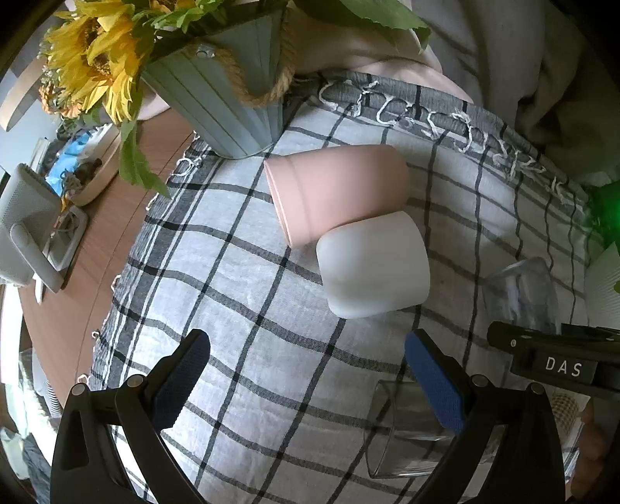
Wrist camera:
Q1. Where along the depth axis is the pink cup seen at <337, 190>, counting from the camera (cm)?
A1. 15.4

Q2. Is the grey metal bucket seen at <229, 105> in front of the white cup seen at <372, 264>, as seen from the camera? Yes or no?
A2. No

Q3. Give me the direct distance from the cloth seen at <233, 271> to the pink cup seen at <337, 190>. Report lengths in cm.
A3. 11.6

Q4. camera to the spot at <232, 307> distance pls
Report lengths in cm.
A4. 19.6

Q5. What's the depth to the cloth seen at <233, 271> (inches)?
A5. 8.1

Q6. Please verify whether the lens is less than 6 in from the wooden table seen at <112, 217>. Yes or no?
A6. No

